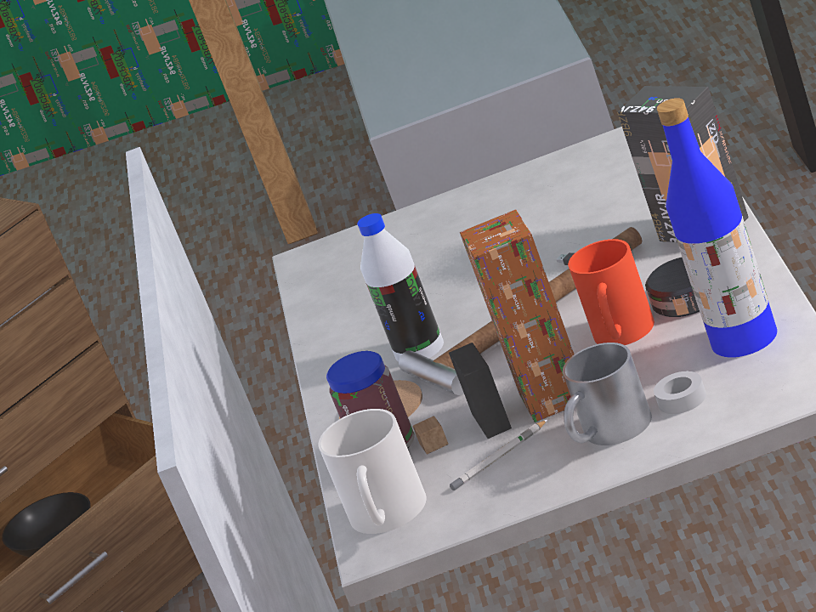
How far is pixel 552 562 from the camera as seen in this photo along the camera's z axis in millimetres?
4246

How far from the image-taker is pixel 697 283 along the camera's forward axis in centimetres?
282.9

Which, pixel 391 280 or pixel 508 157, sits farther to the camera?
pixel 508 157

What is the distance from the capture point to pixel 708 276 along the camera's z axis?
2813mm

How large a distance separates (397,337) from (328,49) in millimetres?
3373

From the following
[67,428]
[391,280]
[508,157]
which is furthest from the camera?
[508,157]

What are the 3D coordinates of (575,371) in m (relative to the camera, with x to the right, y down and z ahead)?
(0.182, 0.072, 2.815)

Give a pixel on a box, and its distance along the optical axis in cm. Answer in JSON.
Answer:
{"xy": [522, 310], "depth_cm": 282.1}

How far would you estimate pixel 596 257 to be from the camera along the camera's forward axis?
2.986 metres

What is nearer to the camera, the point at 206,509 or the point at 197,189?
the point at 206,509

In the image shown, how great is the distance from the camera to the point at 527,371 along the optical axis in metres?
2.854

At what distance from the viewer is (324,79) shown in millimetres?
6354

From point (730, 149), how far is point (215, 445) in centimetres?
250.7

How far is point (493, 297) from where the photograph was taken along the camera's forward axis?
2.808 metres

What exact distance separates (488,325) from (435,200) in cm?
43.5

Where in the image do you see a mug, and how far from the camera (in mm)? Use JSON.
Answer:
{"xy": [372, 471], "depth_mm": 2755}

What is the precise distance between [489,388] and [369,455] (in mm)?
186

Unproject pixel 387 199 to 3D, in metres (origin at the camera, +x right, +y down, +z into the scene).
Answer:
(-0.046, -0.233, 5.646)

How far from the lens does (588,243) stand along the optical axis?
3205 mm
